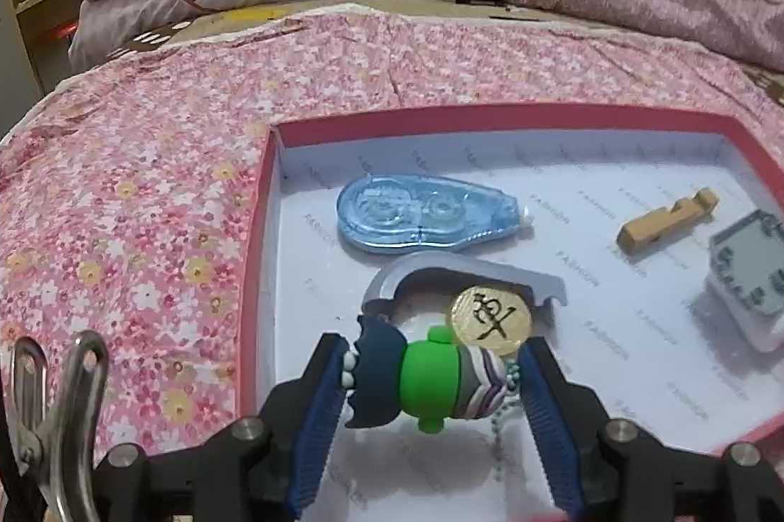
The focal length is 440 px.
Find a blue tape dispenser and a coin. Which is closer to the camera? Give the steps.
Blue tape dispenser: pixel (390, 214), depth ~ 18.1 cm
Coin: pixel (489, 317), depth ~ 15.1 cm
Depths: 15.1 < 18.1
Closer: coin
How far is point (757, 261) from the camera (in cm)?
15.7
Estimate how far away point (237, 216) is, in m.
0.191
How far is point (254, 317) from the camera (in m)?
0.136
